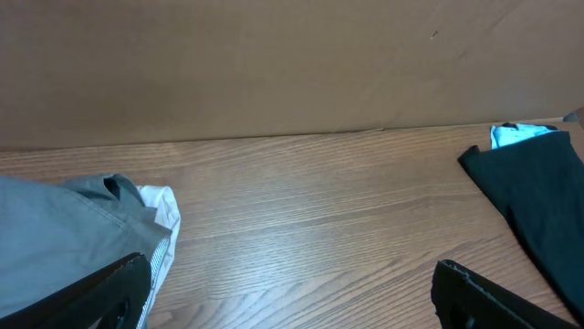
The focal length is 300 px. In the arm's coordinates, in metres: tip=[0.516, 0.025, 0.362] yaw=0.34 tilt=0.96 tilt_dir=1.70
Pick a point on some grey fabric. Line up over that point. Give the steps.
Grey fabric: pixel (79, 223)
Where the gripper would land: (213, 305)
Gap right in the image ≈ -0.158 m
Gap up in the image ≈ 0.075 m
Image right, in the arm's axes = (cos(yaw), sin(yaw)) = (cos(0.34), sin(0.34)) = (0.943, 0.333)
Image up, in the arm's axes = (-sin(yaw), cos(yaw)) = (-0.333, 0.943)
Move = gap right × image right + gap up × image up = -0.158 × (0.943, 0.333) + 0.075 × (-0.333, 0.943) = (-0.174, 0.018) m
New position = tip + move = (0.516, 0.025) + (-0.174, 0.018) = (0.342, 0.043) m
Distance to move = √((-0.174)² + 0.018²) = 0.175 m
Lined up before the move (within 0.02 m)? 0.175 ≥ 0.02, so no
